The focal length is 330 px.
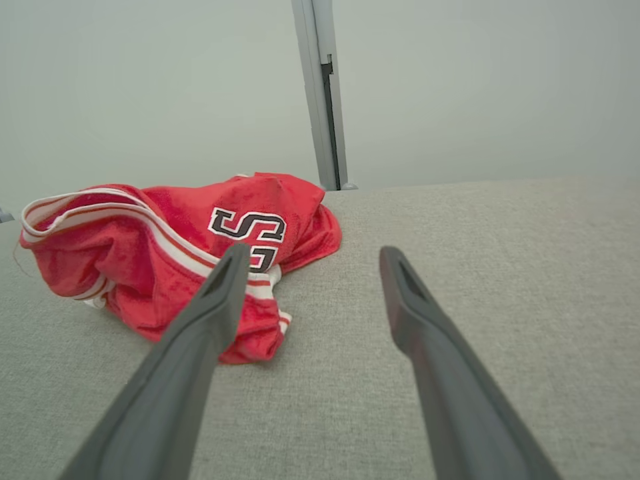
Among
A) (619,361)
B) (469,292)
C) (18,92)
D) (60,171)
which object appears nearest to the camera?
(619,361)

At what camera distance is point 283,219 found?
0.263 meters

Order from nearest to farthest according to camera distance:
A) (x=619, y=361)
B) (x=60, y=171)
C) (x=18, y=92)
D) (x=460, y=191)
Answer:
(x=619, y=361) < (x=460, y=191) < (x=18, y=92) < (x=60, y=171)

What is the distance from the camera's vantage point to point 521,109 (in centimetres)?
59.0

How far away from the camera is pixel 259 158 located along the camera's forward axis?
2.394 ft

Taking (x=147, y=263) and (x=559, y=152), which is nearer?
(x=147, y=263)

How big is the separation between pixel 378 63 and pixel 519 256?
469 millimetres

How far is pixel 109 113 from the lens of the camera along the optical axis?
723 mm

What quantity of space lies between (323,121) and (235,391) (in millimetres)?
585

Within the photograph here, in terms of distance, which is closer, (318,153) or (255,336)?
(255,336)

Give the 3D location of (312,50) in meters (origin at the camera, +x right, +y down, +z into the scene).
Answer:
(-0.015, -0.353, 0.597)

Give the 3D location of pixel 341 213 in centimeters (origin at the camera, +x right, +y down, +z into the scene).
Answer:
(2.3, -3.0, 36.6)

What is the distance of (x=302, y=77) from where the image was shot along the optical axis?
2.053 feet

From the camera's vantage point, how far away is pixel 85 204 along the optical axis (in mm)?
199

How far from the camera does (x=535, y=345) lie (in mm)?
196

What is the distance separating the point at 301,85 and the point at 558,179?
467 mm

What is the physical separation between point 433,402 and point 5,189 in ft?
4.162

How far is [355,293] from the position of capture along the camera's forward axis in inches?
9.82

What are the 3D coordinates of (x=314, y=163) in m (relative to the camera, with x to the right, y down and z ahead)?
(-0.013, -0.171, 0.719)

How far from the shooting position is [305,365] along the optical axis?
204mm

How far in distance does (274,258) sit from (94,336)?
154 mm

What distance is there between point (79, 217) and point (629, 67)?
795mm

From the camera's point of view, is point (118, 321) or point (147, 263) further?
point (118, 321)
